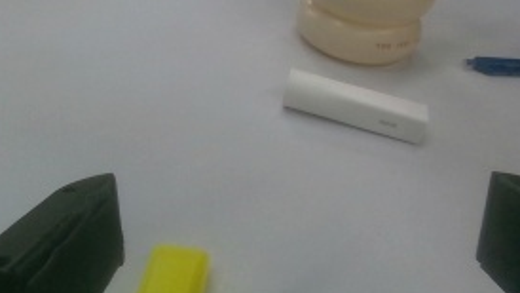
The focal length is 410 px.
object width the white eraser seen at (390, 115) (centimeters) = 2
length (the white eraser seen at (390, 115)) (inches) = 3
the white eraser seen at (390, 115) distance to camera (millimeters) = 248
